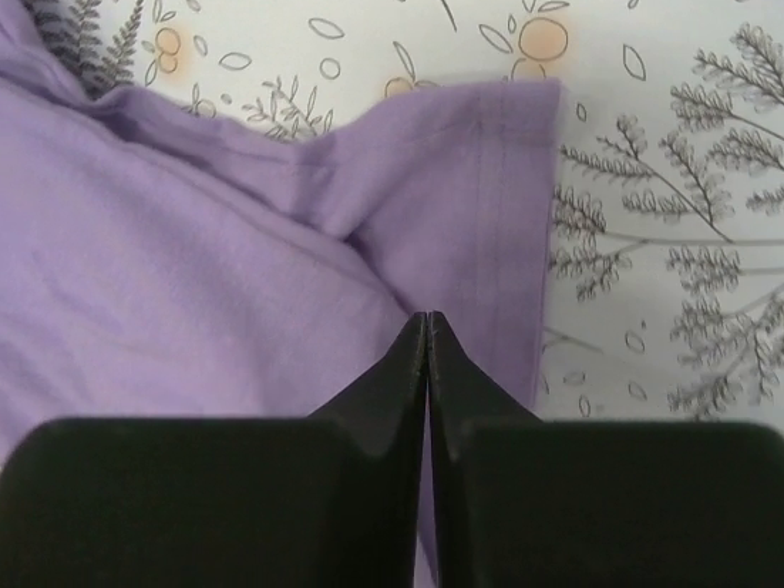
Which way, and how far, should the hand shift sideways to be centered on the cloth at pixel <179, 264>?
A. right: 7.2 centimeters
B. left: 7.2 centimeters
B.
What's the along-axis gap between the gripper tips and the cloth at pixel <179, 264>?
A. 2.0 centimeters
B. 4.3 centimeters
A.
